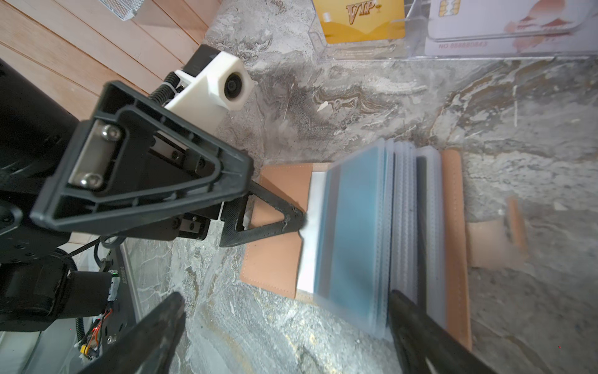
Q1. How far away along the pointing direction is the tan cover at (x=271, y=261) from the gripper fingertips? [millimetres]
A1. The tan cover at (x=271, y=261): 68 mm.

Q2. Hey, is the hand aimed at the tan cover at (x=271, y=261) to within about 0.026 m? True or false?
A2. false

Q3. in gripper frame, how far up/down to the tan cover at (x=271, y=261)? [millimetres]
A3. It's 47 mm down.

